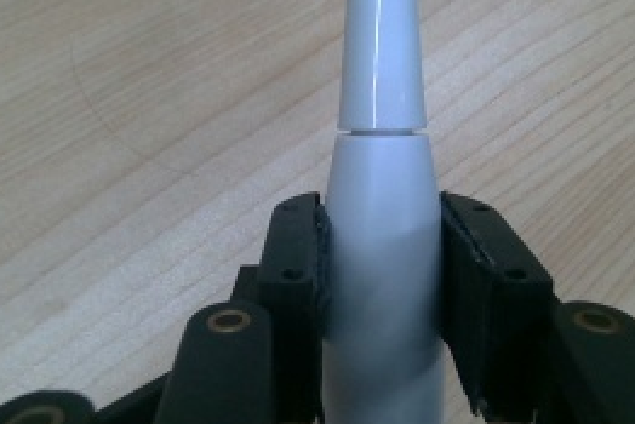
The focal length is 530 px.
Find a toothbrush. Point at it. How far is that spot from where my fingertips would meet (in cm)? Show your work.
Where the fingertips would meet: at (369, 243), depth: about 11.4 cm
Toothbrush: at (384, 367), depth: about 9.3 cm
Forward = object depth - fingertip depth = 9.3 - 11.4 = -2.1 cm
Right of the fingertips: about 0.1 cm
Down from the fingertips: about 2.1 cm
Total distance = sqrt(forward^2 + right^2 + down^2) = sqrt((-2.1)^2 + 0.1^2 + 2.1^2) = 3.0 cm
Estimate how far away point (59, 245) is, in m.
0.153
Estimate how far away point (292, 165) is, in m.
0.162
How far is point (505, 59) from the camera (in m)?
0.174
